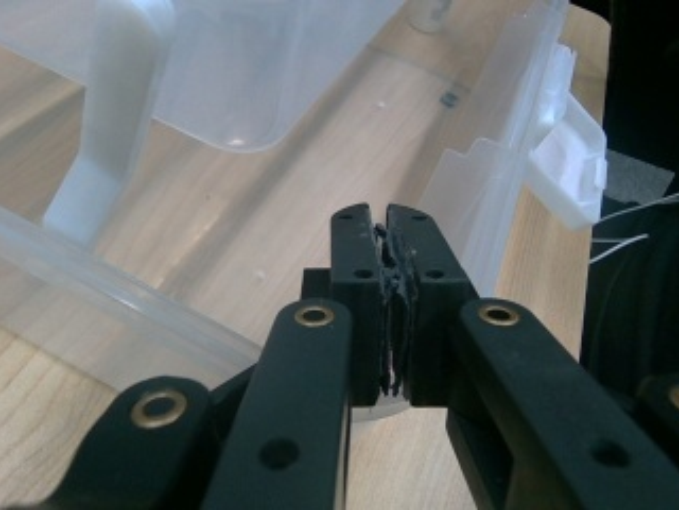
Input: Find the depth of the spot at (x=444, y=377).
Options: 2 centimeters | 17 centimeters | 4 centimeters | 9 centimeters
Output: 9 centimeters
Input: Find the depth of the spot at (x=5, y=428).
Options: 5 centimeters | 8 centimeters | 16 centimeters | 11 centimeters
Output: 16 centimeters
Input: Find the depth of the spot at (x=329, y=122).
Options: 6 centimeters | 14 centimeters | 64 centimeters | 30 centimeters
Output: 30 centimeters
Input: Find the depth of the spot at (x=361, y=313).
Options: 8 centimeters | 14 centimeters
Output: 8 centimeters
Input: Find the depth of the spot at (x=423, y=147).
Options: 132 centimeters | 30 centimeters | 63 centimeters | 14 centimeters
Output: 30 centimeters
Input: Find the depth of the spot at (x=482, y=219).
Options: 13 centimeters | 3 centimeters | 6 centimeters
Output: 13 centimeters
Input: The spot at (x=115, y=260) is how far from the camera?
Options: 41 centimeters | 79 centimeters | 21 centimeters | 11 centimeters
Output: 21 centimeters
